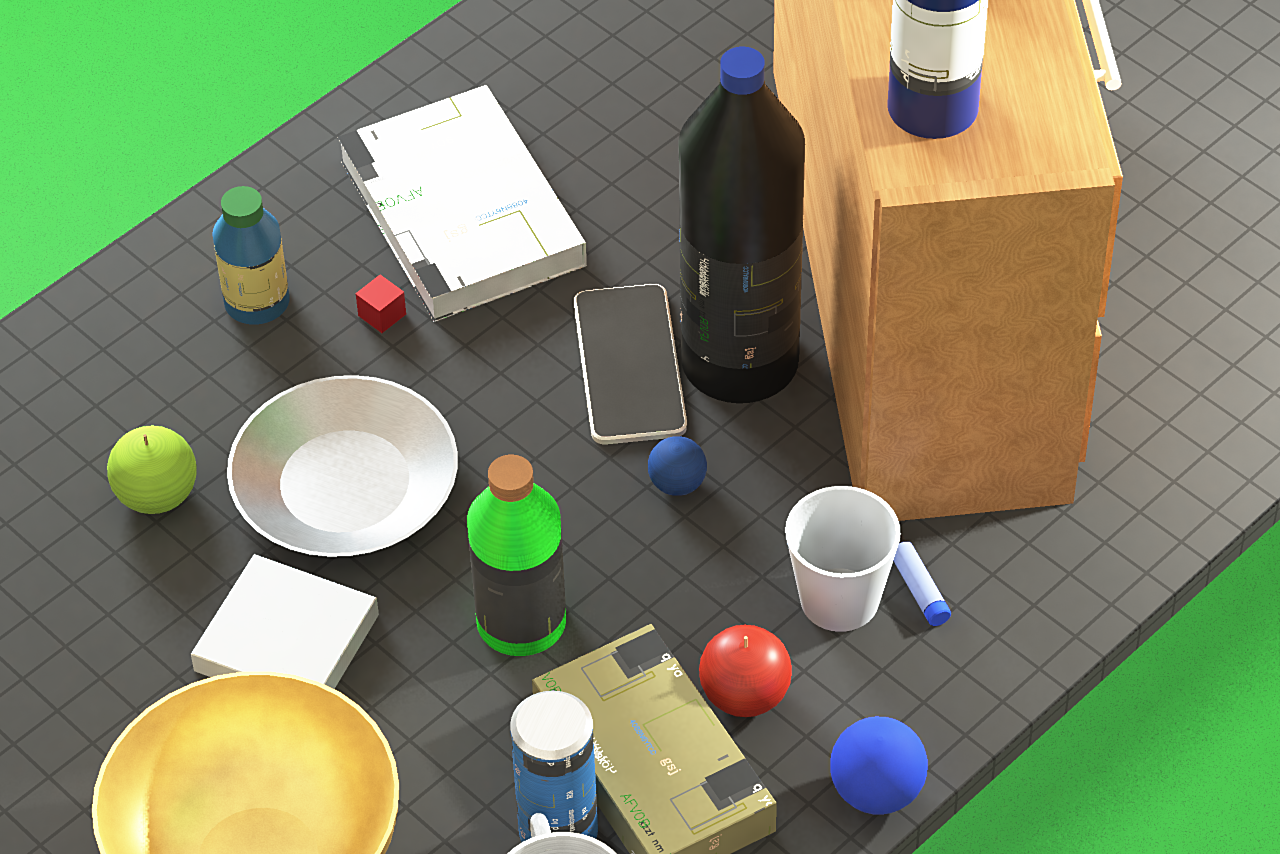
the depth at the box at (285, 625)? Measure in metres.
=> ~2.4 m
the depth at pixel (752, 370)? Measure in metres.
=> ~2.5 m
Estimate, in the real 3D scene, the distance from the box at (285, 625) to the bottle at (517, 561). Measure in metres.
=> ~0.2 m
Determine the distance from pixel (752, 370) to pixel (759, 679). Measure in metres.
=> ~0.3 m
Tell me the distance from the viewpoint to the cup at (841, 554). Measure in metres.
=> ~2.5 m
Would you say pixel (614, 285) sits under 5 m away from the camera? True or false?
=> true
